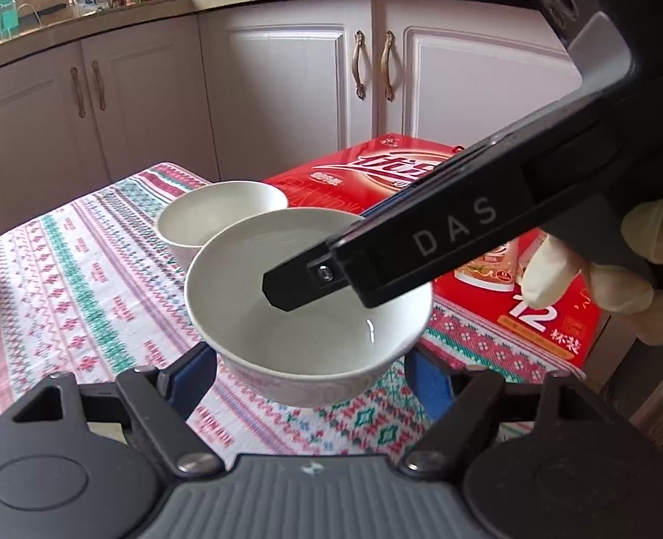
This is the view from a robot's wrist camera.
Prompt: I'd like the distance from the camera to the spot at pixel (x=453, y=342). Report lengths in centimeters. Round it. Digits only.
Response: 26

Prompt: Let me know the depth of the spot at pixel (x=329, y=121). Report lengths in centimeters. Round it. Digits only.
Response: 84

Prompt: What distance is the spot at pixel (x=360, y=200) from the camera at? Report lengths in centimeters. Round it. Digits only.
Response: 45

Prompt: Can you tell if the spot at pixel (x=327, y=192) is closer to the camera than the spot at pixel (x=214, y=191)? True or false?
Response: False.

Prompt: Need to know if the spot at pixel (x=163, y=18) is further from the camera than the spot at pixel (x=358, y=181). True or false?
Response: True.

